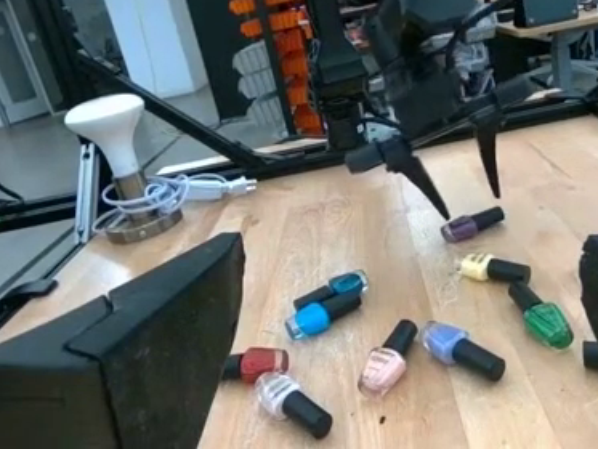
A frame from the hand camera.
Q1. Which object is closer to the gripper's fingertips, the blue-collared nail polish bottle at (x=311, y=321) or the tiny light bottle at (x=385, y=363)?
A1. The tiny light bottle

Q2. Retreating from the green bottle at (x=545, y=323): gripper down or up in the image?
A2. Up

Q3. right or left: which way should the green bottle at (x=545, y=323) be moved, in this photo, to come into line with the gripper?
A3. Left

Q4. gripper goes 15 cm forward, fingertips short of the green bottle at (x=545, y=323)? Return a boolean.
A4. True

